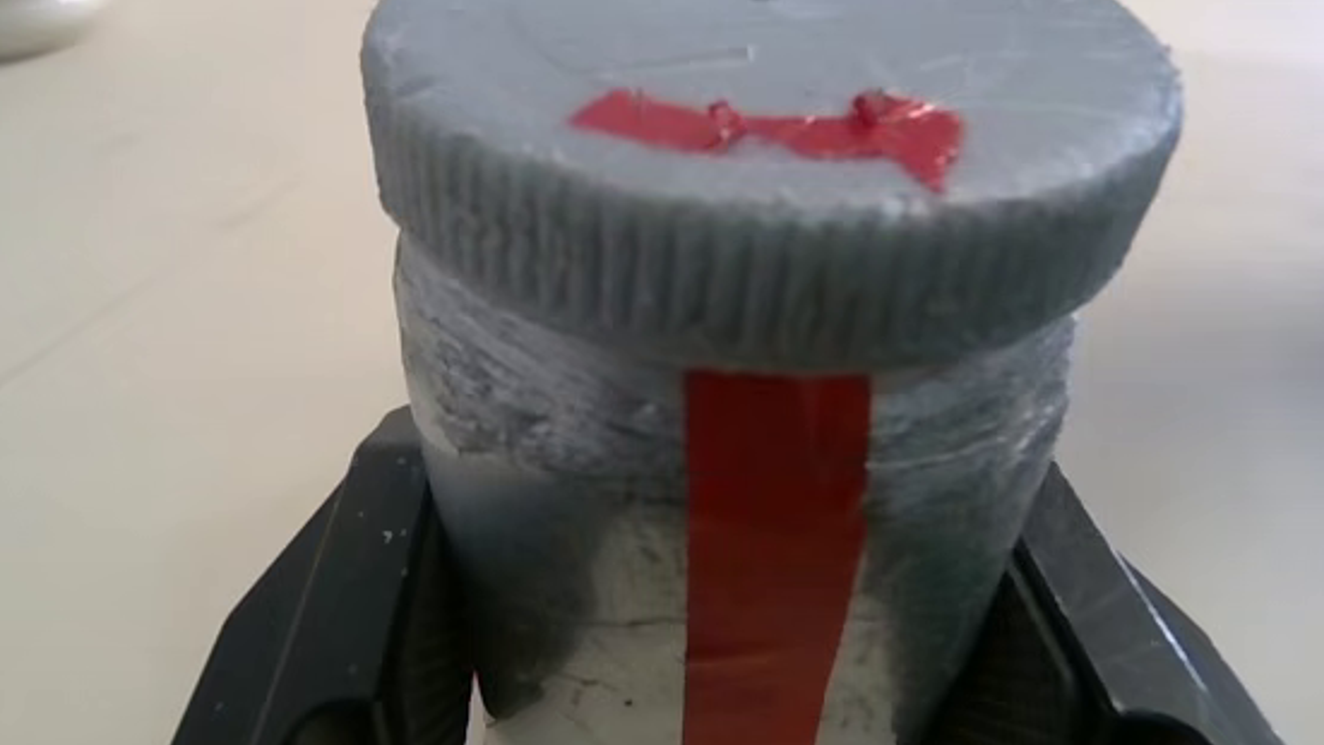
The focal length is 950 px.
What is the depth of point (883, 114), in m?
0.054
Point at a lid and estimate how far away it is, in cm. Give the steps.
Location: (770, 116)
Endpoints: (367, 107), (1166, 158)
Size in the image = sqrt((1166 - 367)**2 + (158 - 107)**2) = 801 px
True size ~ 4.7 cm
Distance = focal length * true size / size in the image = 950 * 4.7 / 801 = 5.6 cm
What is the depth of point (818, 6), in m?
0.063
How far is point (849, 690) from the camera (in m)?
0.063
